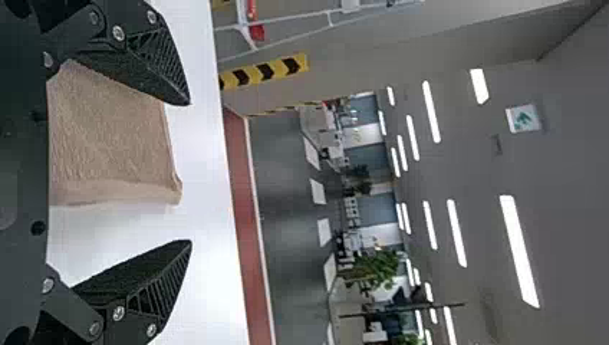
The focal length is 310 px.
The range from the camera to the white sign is nine feet.
